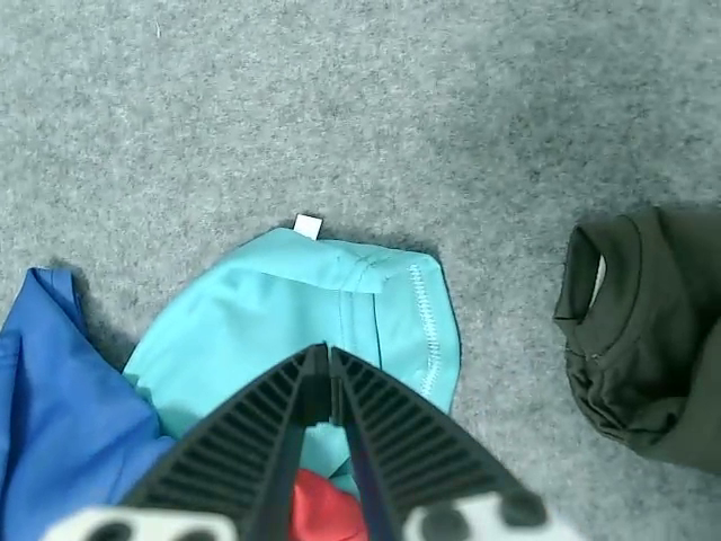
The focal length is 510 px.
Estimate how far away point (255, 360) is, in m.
0.244
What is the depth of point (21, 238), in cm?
27.5
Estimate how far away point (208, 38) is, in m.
0.254
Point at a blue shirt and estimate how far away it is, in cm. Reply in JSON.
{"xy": [58, 406], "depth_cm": 25.2}
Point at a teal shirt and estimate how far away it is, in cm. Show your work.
Position in the image: (327, 310)
Edges: (140, 341), (452, 311)
Apparent size = √((452 - 140)² + (341 - 311)²) = 313 px
Actual size ≈ 15.4 cm
Distance = focal length · actual size / apparent size = 510 · 15.4 / 313 = 25.1 cm
